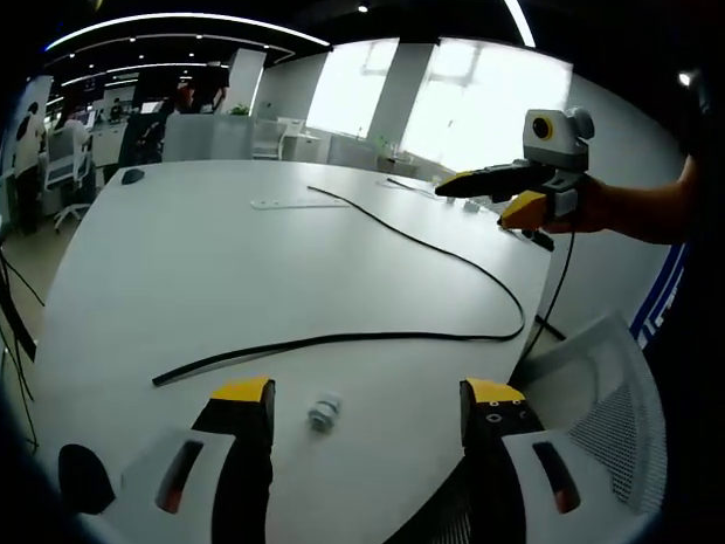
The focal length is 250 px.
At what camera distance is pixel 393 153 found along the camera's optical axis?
2815mm

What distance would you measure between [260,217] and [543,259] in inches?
51.22

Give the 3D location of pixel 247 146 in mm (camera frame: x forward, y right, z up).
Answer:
(976, -549, 593)

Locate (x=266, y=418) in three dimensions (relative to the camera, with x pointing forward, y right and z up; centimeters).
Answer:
(8.0, -3.8, -5.8)

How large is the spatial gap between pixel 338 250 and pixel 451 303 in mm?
228

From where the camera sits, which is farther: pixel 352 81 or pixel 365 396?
pixel 352 81

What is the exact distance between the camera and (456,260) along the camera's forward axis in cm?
60.1

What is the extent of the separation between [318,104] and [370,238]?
489.5cm

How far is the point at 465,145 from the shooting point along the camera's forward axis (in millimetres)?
2409

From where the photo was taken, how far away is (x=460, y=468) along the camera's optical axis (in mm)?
177

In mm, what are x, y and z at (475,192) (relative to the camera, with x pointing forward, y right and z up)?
(213, 109, 77)

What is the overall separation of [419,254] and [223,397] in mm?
523

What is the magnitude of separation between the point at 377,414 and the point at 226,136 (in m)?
1.20

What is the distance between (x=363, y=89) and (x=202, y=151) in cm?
353.9

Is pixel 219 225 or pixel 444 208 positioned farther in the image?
pixel 444 208

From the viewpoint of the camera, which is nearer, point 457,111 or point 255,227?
point 255,227

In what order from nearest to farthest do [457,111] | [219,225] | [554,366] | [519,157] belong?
[554,366]
[219,225]
[519,157]
[457,111]

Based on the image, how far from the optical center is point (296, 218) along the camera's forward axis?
535mm

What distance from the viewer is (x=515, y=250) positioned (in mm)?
951

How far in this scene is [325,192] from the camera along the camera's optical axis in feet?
2.56

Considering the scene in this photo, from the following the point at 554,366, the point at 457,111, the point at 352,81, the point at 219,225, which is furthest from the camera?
the point at 352,81

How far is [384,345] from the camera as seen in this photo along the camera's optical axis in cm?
28.8

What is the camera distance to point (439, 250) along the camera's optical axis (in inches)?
24.29
